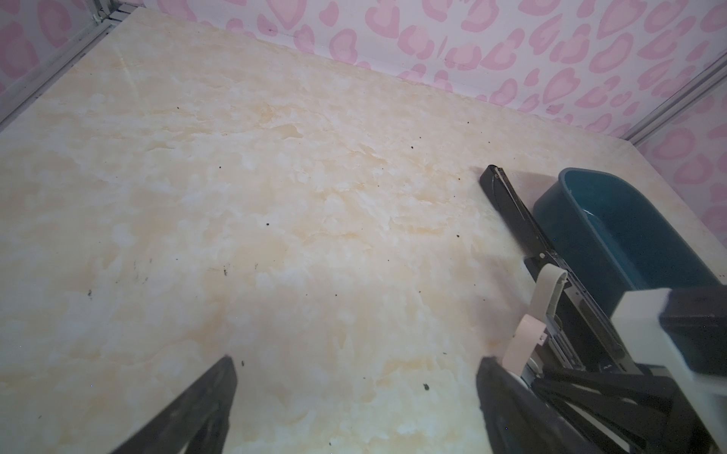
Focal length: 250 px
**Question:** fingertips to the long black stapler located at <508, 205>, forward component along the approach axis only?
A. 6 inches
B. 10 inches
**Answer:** B

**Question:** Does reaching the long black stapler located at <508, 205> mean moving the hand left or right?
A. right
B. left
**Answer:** A

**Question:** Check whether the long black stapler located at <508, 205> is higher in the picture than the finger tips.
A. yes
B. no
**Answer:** A

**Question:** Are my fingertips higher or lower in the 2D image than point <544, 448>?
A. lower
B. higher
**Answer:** B

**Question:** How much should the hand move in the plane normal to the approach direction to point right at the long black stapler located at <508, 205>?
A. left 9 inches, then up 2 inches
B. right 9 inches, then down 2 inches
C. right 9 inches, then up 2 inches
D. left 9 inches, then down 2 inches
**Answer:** B

